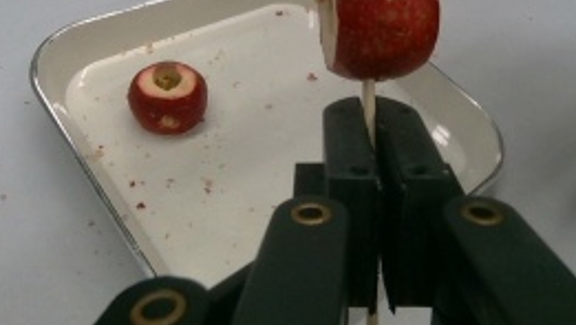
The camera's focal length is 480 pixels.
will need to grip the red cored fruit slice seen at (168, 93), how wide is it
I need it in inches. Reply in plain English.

From the image, the width of the red cored fruit slice seen at (168, 93) is estimated at 1.1 inches.

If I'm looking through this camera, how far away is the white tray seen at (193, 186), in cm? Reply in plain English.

The range from the camera to the white tray seen at (193, 186) is 17.4 centimeters.

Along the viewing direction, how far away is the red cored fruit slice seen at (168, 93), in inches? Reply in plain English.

From the viewpoint of this photo, the red cored fruit slice seen at (168, 93) is 7.0 inches away.

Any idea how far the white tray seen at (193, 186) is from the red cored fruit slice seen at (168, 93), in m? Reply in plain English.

The distance separating the white tray seen at (193, 186) and the red cored fruit slice seen at (168, 93) is roughly 0.035 meters.

